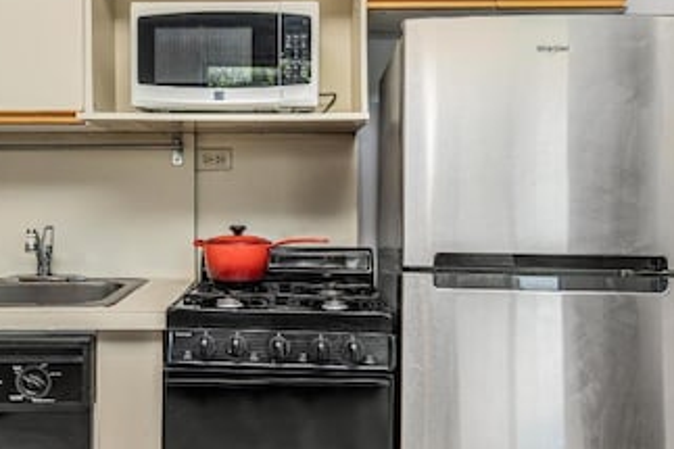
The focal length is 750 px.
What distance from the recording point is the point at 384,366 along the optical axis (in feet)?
5.31

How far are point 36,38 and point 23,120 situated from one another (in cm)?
22

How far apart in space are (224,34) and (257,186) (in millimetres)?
545

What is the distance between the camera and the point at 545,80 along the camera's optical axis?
1595 millimetres

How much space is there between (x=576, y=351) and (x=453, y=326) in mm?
252

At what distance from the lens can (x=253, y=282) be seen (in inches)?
77.1

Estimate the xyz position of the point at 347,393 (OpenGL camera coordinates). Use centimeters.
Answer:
(2, -36, -162)

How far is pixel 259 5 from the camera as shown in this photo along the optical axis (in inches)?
75.0

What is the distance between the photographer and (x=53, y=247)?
7.25ft

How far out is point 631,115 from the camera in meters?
1.61

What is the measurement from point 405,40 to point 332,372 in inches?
28.4

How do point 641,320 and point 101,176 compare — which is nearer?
point 641,320

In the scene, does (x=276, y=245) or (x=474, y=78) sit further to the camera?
(x=276, y=245)

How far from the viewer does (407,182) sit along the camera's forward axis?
1610mm

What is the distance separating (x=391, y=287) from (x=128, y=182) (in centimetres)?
93

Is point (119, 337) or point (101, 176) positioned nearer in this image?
point (119, 337)

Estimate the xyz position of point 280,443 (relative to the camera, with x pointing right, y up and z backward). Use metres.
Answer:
(-0.12, -0.47, -1.61)

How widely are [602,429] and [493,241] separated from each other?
0.44 metres

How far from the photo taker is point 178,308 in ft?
5.37

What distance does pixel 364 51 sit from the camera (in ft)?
6.37

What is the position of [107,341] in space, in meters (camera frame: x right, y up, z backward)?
(-0.52, -0.26, -1.64)
